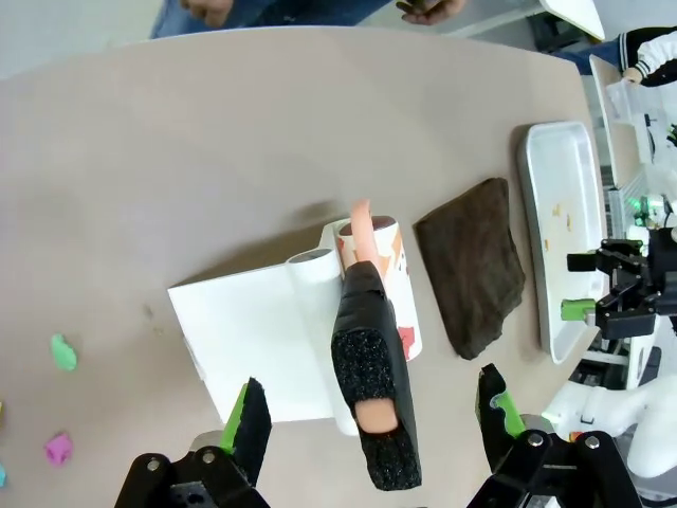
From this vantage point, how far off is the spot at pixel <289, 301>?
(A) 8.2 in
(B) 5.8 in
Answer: A
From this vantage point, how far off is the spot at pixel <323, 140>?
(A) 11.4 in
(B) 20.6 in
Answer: A
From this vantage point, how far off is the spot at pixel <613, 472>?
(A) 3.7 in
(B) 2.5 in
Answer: B
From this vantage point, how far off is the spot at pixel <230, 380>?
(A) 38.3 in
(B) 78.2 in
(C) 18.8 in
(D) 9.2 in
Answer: D
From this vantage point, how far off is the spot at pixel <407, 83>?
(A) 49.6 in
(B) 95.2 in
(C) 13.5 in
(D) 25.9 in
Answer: C
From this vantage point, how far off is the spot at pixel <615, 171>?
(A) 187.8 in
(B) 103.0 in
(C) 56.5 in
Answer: C
